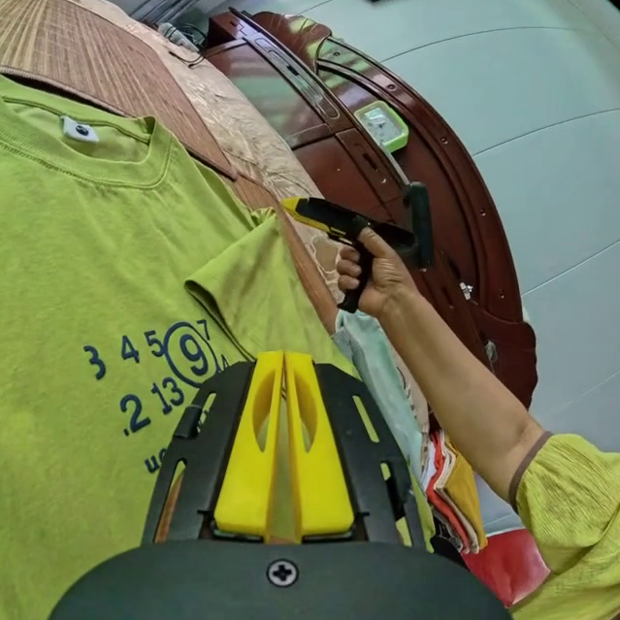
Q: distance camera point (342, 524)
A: Approximately 5.4 cm.
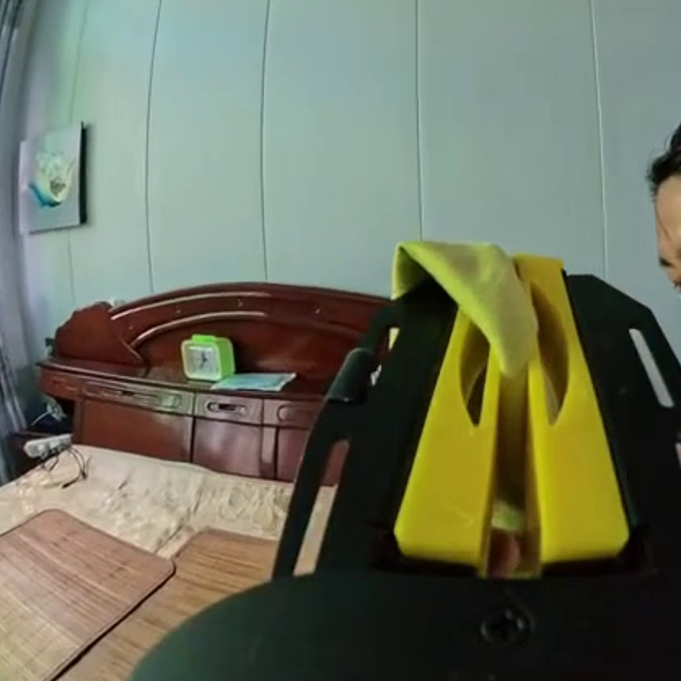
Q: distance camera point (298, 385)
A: Approximately 204.2 cm.
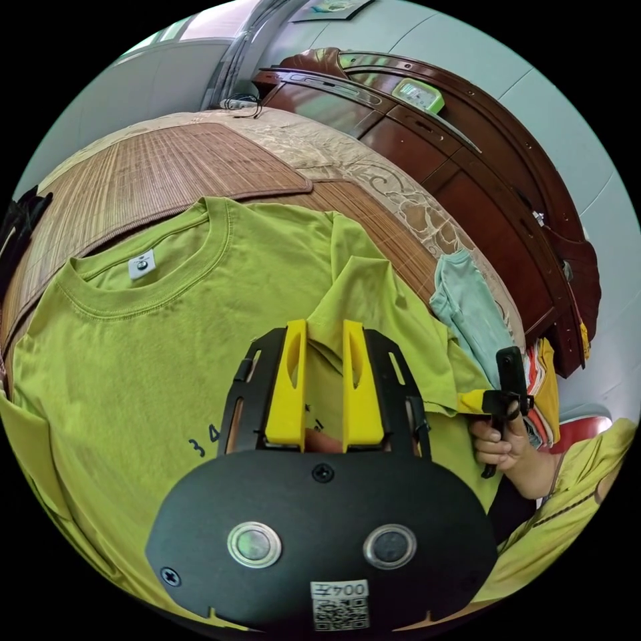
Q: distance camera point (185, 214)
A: Approximately 22.4 cm.
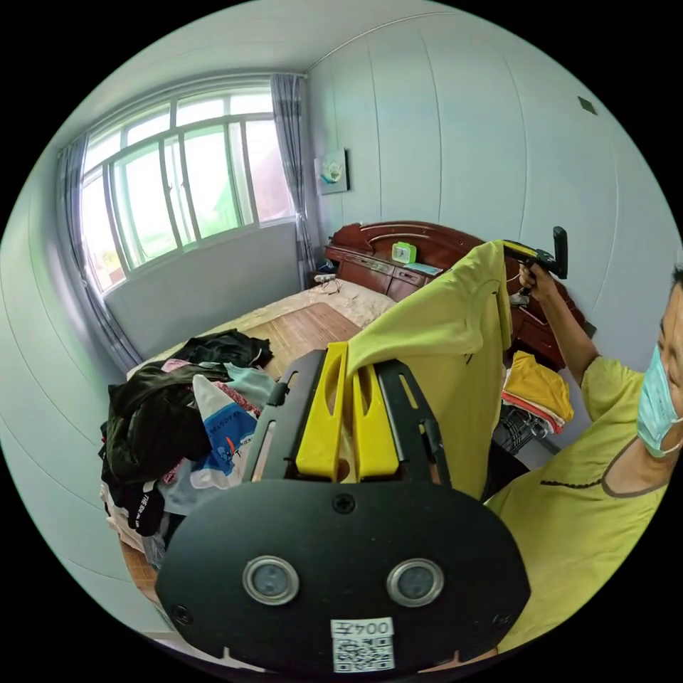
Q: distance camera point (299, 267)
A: Approximately 336.0 cm.
